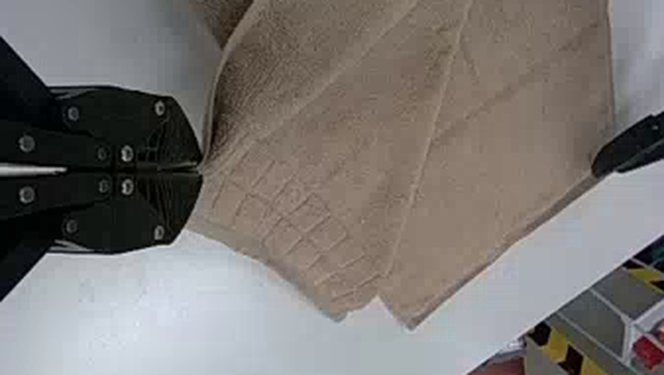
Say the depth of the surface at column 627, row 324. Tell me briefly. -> Roughly 167.7cm.
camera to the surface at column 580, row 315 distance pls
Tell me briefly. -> Around 211.1cm.
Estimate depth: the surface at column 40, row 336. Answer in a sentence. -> The camera is 32.4cm from the surface at column 40, row 336.
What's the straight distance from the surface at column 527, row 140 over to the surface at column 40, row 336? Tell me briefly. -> Just about 45.6cm.
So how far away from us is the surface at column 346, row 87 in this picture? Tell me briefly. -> 31.9cm from the camera.
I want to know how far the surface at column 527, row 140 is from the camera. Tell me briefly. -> Looks like 42.8cm.
